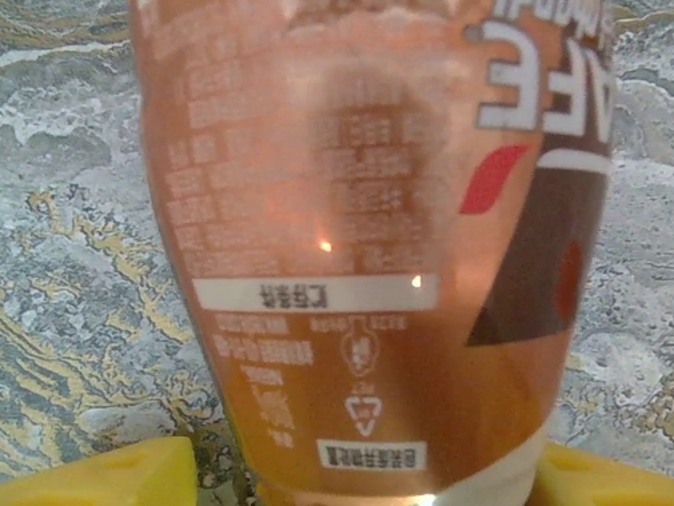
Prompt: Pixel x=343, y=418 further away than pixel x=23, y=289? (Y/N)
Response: N

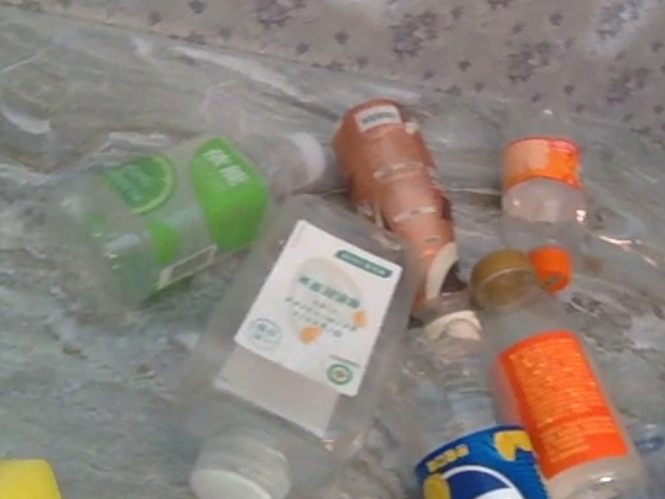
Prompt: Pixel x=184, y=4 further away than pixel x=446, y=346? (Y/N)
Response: Y

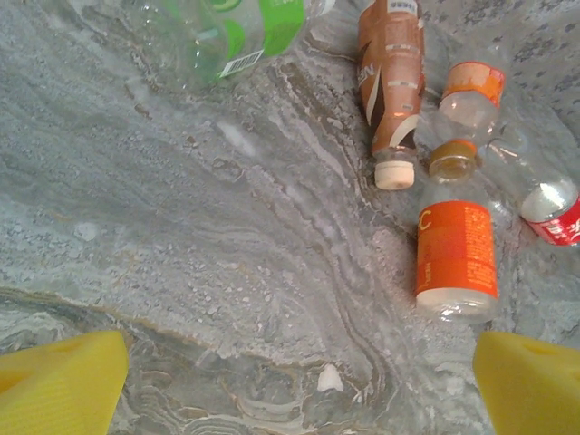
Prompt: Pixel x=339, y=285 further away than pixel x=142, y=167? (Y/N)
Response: Y

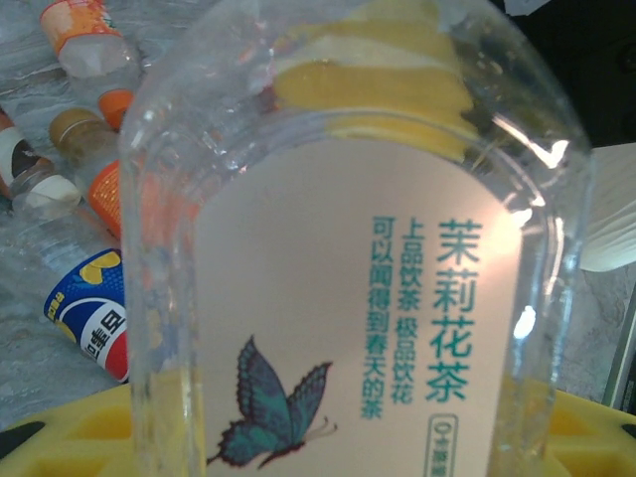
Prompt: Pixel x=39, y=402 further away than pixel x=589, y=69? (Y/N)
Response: Y

